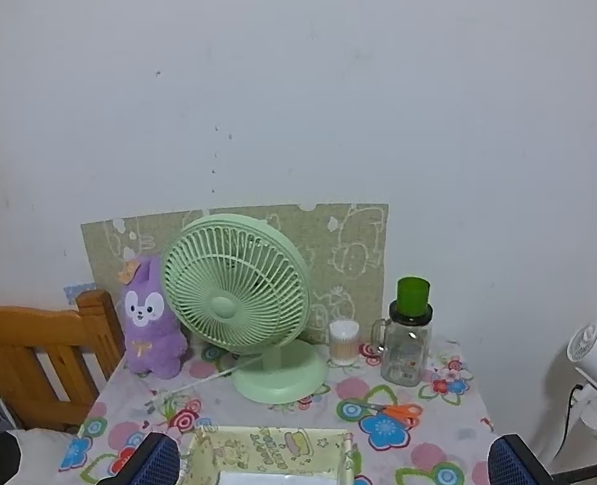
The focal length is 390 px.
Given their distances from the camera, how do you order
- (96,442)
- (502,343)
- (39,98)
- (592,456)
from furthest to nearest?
(592,456)
(502,343)
(39,98)
(96,442)

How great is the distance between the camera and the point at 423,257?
691 millimetres

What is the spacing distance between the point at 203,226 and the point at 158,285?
0.262 metres

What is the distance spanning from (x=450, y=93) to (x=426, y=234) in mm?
261

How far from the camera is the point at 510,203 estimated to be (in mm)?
640

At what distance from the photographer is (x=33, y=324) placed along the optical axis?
739mm

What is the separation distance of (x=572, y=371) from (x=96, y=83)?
123.6cm

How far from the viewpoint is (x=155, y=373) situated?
67.8cm

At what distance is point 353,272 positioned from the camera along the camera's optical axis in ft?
2.329

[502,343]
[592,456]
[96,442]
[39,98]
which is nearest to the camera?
[96,442]

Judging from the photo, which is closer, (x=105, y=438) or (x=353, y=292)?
(x=105, y=438)

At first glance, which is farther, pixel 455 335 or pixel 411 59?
pixel 455 335

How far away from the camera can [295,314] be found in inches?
19.94

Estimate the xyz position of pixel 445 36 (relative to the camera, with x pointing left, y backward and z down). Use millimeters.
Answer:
(-226, -546, -357)

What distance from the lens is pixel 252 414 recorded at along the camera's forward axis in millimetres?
578

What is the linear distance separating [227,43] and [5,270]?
70.0 cm

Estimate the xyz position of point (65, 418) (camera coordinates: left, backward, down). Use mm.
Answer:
(654, -835, 432)

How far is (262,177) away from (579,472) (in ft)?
4.765

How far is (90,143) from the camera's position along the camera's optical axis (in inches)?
25.09

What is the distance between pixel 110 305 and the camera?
2.440ft

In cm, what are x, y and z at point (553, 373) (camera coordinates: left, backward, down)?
(-63.4, -76.6, 29.7)

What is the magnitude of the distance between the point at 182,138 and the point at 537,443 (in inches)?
47.04
